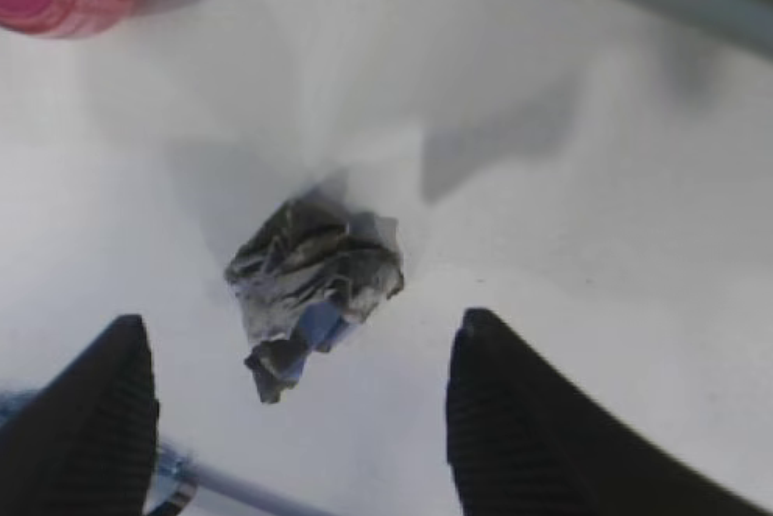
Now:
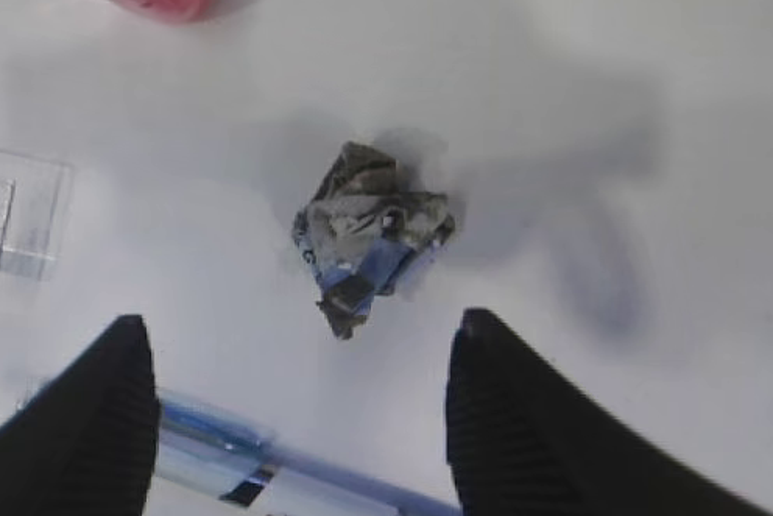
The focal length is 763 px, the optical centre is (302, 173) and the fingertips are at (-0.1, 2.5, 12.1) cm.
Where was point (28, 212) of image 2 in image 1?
out of view
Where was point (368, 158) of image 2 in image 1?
[315, 220]
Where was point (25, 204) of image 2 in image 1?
out of view
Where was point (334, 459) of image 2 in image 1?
[253, 480]
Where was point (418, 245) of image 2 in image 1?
[360, 319]
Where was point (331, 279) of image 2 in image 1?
[261, 339]
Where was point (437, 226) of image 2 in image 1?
[384, 295]
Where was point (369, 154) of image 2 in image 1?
[316, 215]
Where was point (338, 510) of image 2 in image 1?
out of view
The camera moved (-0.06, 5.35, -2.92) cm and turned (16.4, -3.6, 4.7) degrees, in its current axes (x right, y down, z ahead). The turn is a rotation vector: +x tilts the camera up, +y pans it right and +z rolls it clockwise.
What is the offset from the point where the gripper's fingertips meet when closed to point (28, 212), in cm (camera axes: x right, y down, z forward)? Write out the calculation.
In image 1: out of view, so can't triangulate
Depth ~ 19.2 cm
Right of the camera = (x - centre x) * depth / focal length = (28 - 302) * 19.2 / 763 = -6.9 cm
Down from the camera = (y - centre y) * depth / focal length = (212 - 173) * 19.2 / 763 = 1.0 cm
Offset = (right, down, depth) - fingertips = (-6.9, 1.0, 19.2) - (-0.1, 2.5, 12.1) = (-6.8, -1.5, 7.1) cm
Would the fingertips close on that exact spot? no
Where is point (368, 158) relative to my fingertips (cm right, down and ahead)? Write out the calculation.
In image 1: (315, 220)
Lens distortion: small
Without the rotation = (315, 220) rotated by (-16.4, 3.6, -4.7) degrees = (379, 447)
Parallax in y = 447 - 158 = 289 px
Pixels from centre = 447 - 173 = 274 px
Depth = (focal length * move down - pixels from centre * move ahead) / parallax = (763 * 5.35 - 274 * (-2.92)) / 289 = (4082.05 - (-800.08)) / 289 = 4882.13 / 289 = 16.9 cm
Right of the camera = (x - centre x) * depth / focal length = (368 - 302) * 16.9 / 763 = 1.5 cm
Down from the camera = (y - centre y) * depth / focal length = (158 - 173) * 16.9 / 763 = -0.3 cm
Offset = (right, down, depth) - fingertips = (1.5, -0.3, 16.9) - (-0.1, 2.5, 12.1) = (1.6, -2.8, 4.8) cm
Would the fingertips close on that exact spot? no
